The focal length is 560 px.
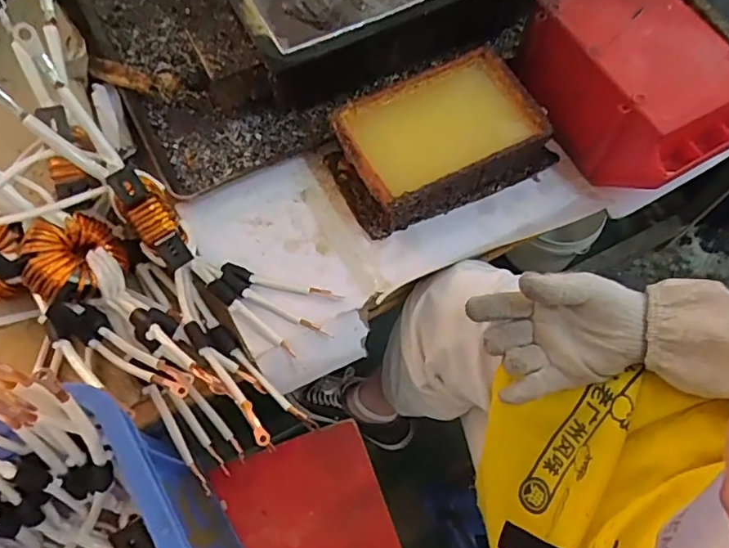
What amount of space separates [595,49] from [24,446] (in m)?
0.619

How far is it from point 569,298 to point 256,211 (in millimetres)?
341

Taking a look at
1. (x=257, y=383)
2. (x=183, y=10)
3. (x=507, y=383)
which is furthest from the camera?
(x=183, y=10)

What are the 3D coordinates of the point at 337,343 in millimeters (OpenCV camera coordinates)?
(-28, 70, 566)

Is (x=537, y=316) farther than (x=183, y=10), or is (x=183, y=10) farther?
(x=183, y=10)

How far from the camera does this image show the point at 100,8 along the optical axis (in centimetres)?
72.9

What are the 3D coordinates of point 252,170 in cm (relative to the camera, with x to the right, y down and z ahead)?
(-12.3, -11.3, 62.2)

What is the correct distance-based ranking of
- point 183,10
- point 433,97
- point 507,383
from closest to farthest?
1. point 507,383
2. point 433,97
3. point 183,10

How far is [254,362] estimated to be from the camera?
55.3 cm

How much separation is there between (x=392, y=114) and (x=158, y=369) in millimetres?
351

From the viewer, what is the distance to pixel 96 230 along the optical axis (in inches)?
22.13

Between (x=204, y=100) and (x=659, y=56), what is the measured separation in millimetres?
500

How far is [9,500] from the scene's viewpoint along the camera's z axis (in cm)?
42.0

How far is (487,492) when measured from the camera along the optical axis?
0.508m

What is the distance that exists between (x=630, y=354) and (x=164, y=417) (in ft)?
1.412

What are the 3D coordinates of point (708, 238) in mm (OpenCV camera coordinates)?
(944, -97, 1512)

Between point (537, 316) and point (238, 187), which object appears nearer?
point (537, 316)

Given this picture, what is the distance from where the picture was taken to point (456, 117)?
61.5 cm

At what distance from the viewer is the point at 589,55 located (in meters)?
0.572

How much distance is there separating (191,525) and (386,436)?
1.346ft

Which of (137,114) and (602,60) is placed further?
(137,114)

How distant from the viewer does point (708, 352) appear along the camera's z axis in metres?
0.431

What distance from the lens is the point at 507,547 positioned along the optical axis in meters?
0.467
